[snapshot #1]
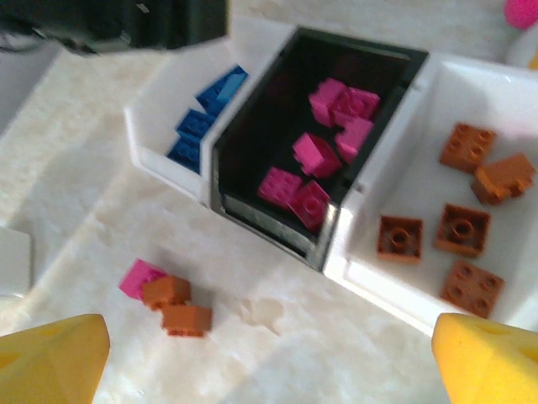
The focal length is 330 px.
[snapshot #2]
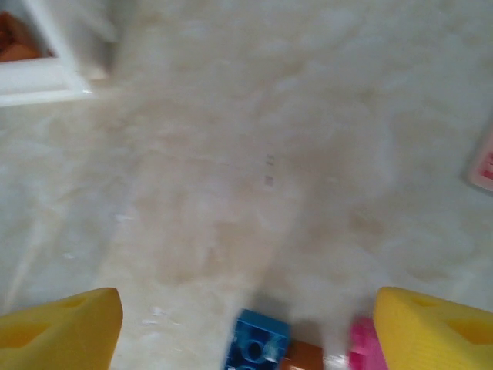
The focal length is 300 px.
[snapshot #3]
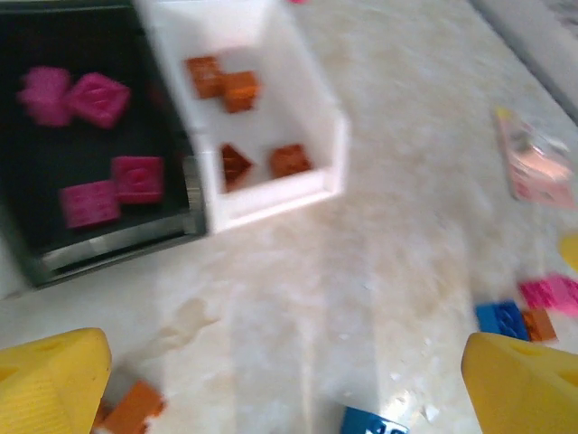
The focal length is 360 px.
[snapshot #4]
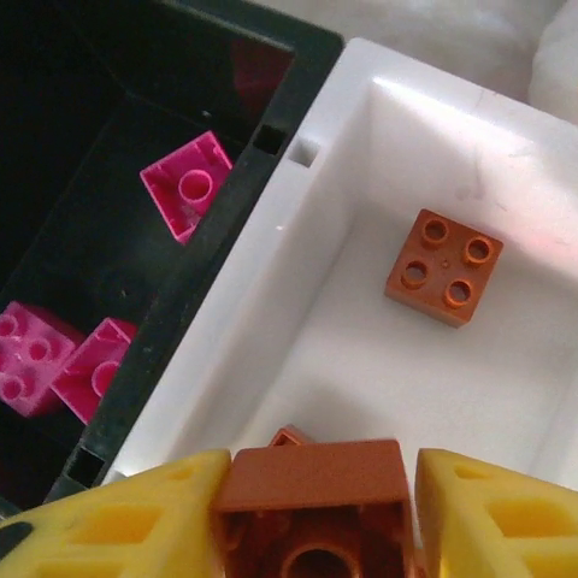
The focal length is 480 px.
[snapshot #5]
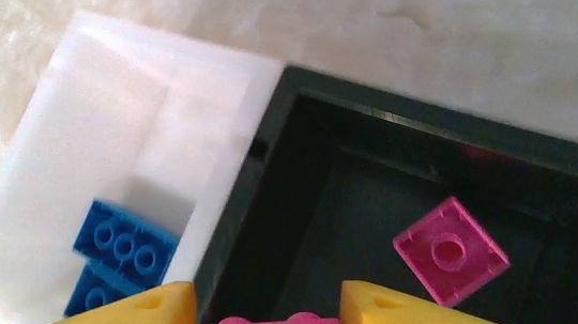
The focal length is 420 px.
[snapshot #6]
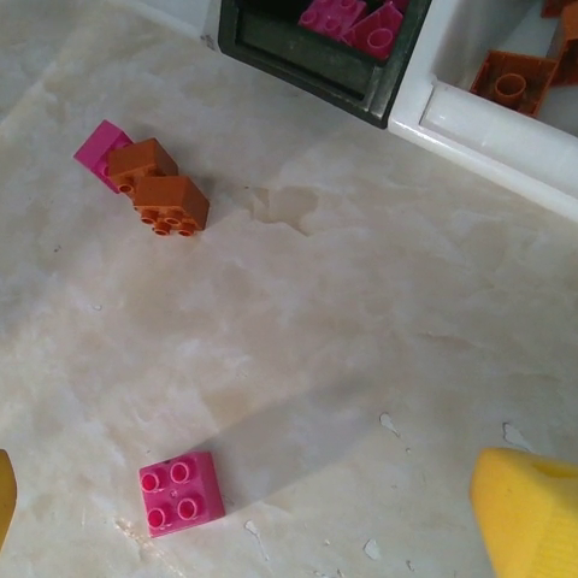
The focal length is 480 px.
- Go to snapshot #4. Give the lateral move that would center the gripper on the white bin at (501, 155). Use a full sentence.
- The side offset from the fingertips to the white bin at (501, 155) works out to 46 mm to the right.
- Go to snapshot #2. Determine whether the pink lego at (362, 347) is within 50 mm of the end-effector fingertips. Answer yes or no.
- no
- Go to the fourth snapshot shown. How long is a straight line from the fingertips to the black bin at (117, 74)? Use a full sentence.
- The distance separating the black bin at (117, 74) from the fingertips is 182 mm.
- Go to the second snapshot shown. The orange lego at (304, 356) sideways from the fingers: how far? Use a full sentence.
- Seen from the wrist camera, the orange lego at (304, 356) is offset from the fingertips by 34 mm to the right.
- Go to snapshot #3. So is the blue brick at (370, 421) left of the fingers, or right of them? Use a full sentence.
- The blue brick at (370, 421) is positioned to the gripper's right.
